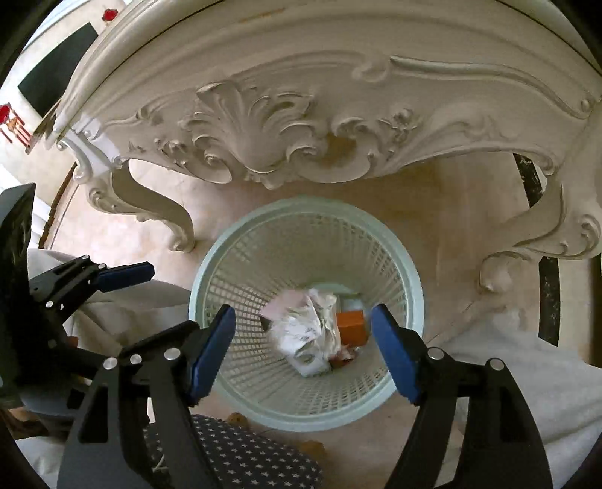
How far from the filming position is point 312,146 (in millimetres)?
166

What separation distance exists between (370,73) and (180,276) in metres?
0.599

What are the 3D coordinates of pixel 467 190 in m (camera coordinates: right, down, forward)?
(0.394, -0.139, 0.448)

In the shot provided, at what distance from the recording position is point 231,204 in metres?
0.588

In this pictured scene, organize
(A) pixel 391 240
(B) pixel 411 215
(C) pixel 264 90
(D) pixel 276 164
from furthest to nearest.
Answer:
(B) pixel 411 215 > (A) pixel 391 240 > (D) pixel 276 164 > (C) pixel 264 90

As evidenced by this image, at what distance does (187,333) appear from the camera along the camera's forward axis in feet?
0.380

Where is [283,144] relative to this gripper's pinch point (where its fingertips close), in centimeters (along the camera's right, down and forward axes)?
(-1.8, -11.8, 3.9)

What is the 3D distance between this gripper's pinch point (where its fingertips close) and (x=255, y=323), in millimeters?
234

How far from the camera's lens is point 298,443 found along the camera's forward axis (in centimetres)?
32.9

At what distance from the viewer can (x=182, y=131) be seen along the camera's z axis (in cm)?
17.1

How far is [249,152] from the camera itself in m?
0.179

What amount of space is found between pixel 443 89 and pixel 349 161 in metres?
0.097

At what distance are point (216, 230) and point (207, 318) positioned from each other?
1.193 ft

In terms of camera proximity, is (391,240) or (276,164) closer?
(276,164)

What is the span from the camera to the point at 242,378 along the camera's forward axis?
0.232 metres

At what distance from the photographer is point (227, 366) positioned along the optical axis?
0.232 metres

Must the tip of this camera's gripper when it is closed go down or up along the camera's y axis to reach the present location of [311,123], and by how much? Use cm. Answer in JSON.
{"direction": "up", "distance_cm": 12.4}

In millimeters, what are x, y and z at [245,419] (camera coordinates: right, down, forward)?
(-121, 352, 368)

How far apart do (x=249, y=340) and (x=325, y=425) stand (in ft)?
0.576

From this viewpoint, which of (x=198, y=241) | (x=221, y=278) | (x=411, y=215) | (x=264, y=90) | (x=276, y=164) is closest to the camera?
(x=264, y=90)

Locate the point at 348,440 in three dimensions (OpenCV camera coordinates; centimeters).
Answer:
(8.3, 36.0, 31.4)

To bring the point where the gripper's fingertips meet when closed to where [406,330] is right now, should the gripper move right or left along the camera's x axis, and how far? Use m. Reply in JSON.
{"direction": "right", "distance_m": 0.042}

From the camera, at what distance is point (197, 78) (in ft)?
0.360

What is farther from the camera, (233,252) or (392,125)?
(233,252)

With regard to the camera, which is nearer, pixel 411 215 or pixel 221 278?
pixel 221 278

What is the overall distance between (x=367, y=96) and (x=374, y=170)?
0.072 m

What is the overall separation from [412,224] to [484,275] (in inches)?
7.37
